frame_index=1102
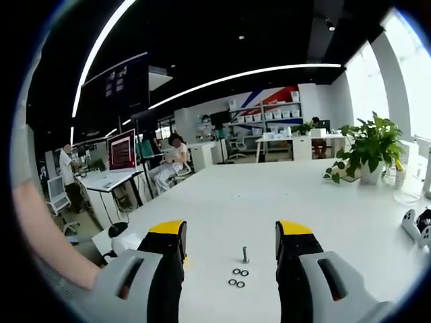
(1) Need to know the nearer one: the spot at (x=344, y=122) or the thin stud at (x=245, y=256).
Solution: the thin stud at (x=245, y=256)
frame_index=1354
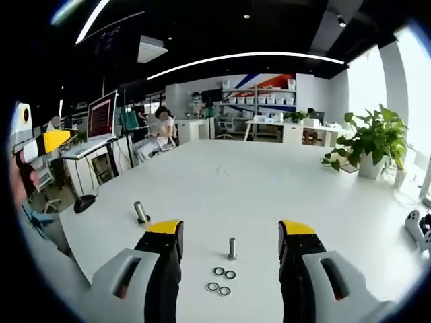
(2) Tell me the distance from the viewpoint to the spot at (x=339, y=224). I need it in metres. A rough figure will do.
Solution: 0.2 m
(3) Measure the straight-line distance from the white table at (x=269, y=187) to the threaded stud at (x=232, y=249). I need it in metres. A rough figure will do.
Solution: 0.3 m
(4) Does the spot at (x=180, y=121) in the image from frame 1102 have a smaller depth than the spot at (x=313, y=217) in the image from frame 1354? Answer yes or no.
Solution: no
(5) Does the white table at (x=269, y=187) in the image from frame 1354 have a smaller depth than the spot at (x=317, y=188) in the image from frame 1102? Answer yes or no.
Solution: yes
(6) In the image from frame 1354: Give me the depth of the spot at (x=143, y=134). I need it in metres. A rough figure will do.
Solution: 2.5 m
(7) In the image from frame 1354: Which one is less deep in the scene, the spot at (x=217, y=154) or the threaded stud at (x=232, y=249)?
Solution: the threaded stud at (x=232, y=249)
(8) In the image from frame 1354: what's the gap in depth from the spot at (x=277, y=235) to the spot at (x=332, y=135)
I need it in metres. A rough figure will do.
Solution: 2.6 m
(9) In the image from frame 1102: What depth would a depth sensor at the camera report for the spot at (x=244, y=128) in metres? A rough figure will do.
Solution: 6.0 m
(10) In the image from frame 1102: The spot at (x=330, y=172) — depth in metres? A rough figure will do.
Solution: 0.6 m
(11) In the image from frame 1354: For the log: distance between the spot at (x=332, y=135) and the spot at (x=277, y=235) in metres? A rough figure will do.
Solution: 3.7 m
